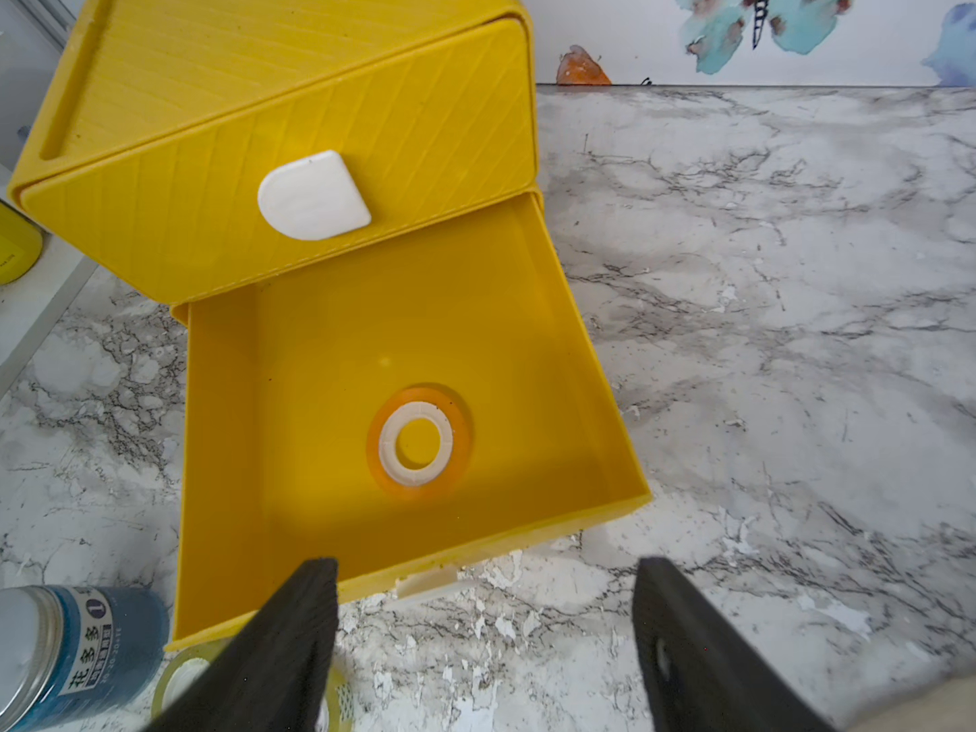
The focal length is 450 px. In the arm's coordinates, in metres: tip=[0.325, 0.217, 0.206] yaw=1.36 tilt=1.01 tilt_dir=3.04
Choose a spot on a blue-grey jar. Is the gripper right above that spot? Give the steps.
Blue-grey jar: pixel (48, 655)
Spot straight below the gripper: (535, 611)
Gap right in the picture ≈ -0.240 m
Gap up in the picture ≈ -0.020 m
Picture right, in the arm's axes = (cos(yaw), sin(yaw)) = (cos(1.36), sin(1.36)) = (0.209, 0.978)
Picture up, in the arm's axes = (-sin(yaw), cos(yaw)) = (-0.978, 0.209)
Move = gap right × picture right + gap up × picture up = -0.240 × (0.209, 0.978) + (-0.020) × (-0.978, 0.209) = (-0.031, -0.239) m
New position = tip + move = (0.325, 0.217) + (-0.031, -0.239) = (0.294, -0.022) m
Distance to move = √((-0.031)² + (-0.239)²) = 0.241 m
Lined up (within 0.02 m)? 0.241 ≥ 0.02, so no
